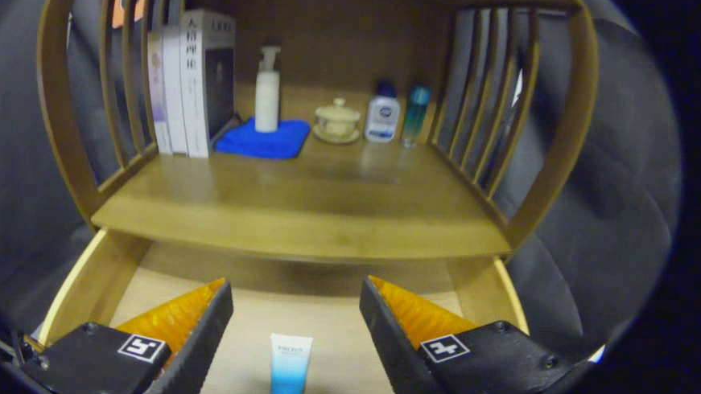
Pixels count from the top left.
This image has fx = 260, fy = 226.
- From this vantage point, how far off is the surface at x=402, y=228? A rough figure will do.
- 29 centimeters
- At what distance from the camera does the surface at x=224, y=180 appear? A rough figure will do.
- 31 centimeters
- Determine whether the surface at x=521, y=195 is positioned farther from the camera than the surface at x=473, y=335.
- yes
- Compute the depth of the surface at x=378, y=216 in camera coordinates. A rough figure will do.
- 30 centimeters
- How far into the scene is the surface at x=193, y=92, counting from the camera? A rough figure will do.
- 28 centimeters
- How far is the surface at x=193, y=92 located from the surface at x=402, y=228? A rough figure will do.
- 34 centimeters
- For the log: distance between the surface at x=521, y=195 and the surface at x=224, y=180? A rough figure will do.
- 82 centimeters
